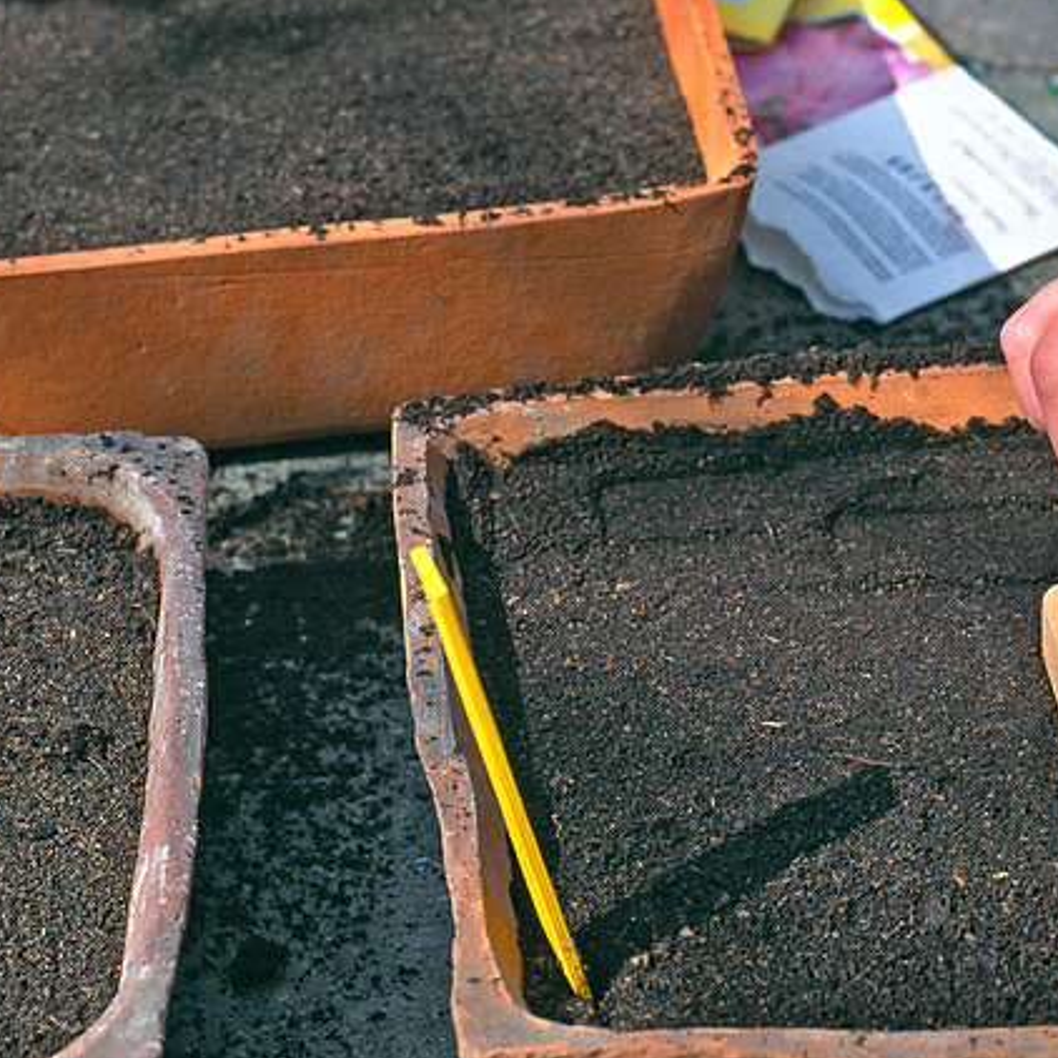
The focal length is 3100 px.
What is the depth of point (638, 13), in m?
1.04
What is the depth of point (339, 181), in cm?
96.6
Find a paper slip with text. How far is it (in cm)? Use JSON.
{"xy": [898, 164], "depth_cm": 109.7}
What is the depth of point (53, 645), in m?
0.83
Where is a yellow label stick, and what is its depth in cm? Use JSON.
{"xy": [497, 768], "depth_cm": 72.4}
